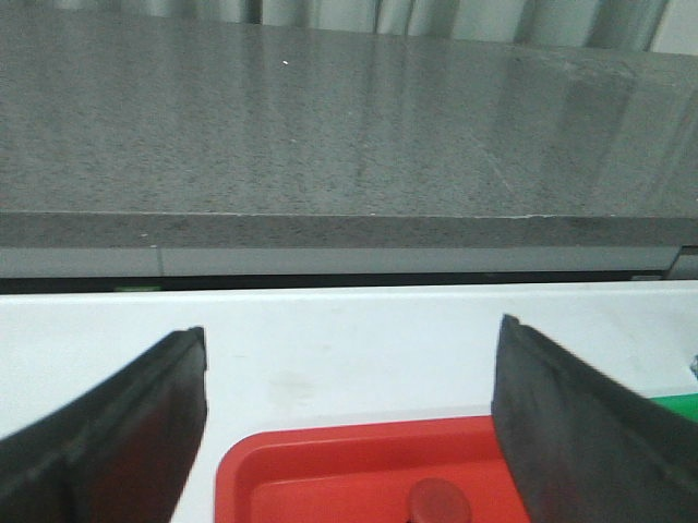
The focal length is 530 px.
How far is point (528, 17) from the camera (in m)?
1.118
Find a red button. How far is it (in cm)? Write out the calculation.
Location: (434, 501)
Edges: (408, 500), (467, 500)
Span in pixels = 467 − 408 = 59 px
Actual span ≈ 3.6 cm
Distance = focal length × actual span / span in pixels = 530 × 3.6 / 59 = 32.3 cm
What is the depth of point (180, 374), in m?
0.097
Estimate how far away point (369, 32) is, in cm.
104.8
